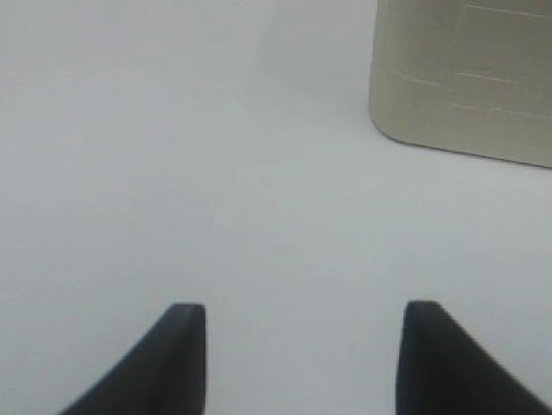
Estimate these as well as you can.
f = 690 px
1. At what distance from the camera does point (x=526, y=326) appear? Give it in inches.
Approximately 15.8 in
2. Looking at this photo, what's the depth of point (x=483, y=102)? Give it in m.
Approximately 0.427 m
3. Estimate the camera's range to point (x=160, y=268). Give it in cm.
Approximately 42.1 cm
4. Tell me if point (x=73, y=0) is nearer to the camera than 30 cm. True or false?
False
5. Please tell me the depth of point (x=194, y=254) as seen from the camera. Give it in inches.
Approximately 16.8 in
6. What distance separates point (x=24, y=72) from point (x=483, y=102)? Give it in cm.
Approximately 33.4 cm
